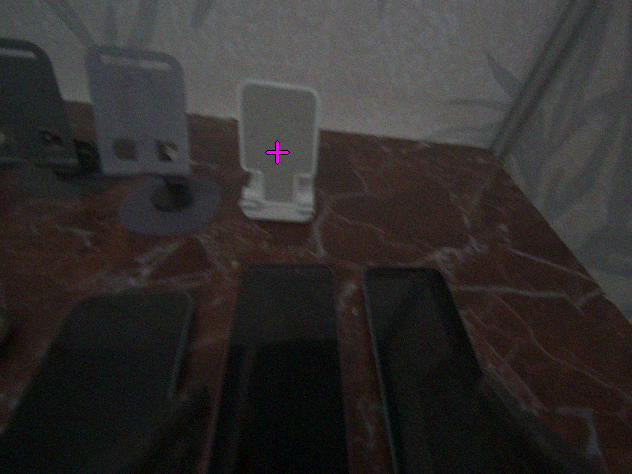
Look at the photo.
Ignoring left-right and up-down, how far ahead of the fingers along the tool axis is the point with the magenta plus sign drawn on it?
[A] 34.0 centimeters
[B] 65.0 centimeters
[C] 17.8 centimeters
C
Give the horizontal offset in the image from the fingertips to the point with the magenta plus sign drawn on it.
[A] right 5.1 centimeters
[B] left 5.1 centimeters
B
